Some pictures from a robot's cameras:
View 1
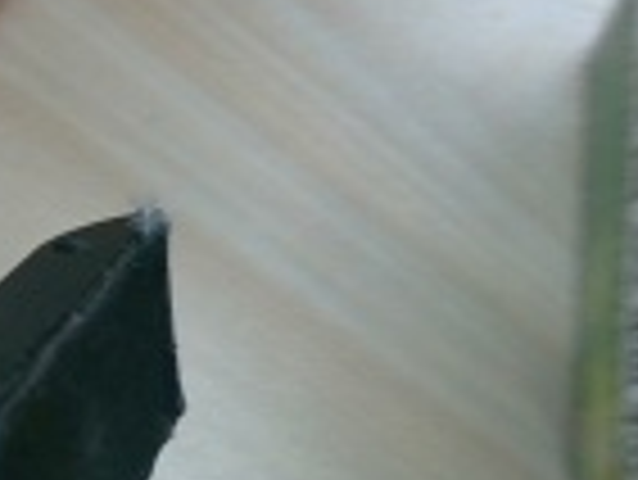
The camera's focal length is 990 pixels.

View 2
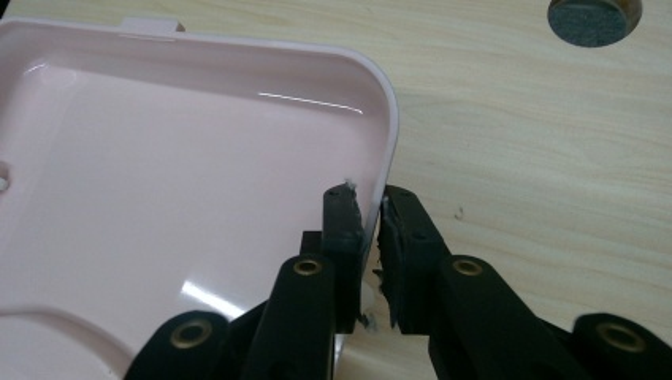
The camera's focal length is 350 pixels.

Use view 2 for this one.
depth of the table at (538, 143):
20 cm
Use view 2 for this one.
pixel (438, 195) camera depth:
21 cm
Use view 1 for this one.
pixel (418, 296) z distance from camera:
19 cm
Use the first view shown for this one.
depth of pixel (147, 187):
19 cm
